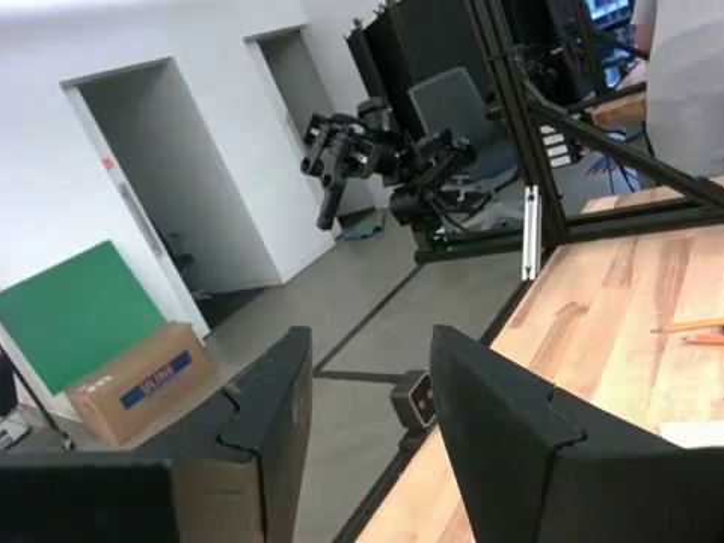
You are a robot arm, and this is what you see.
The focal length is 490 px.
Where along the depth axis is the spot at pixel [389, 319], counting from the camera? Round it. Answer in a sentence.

The depth is 2.9 m.

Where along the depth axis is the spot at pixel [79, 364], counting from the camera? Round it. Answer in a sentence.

The depth is 3.0 m.

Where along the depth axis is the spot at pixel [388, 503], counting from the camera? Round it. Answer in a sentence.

The depth is 0.4 m.

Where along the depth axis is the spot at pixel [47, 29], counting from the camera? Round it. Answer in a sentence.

The depth is 3.2 m.

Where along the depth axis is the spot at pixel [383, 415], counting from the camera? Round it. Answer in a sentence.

The depth is 2.0 m.

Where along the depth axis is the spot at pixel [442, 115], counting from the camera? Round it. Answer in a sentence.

The depth is 2.9 m.

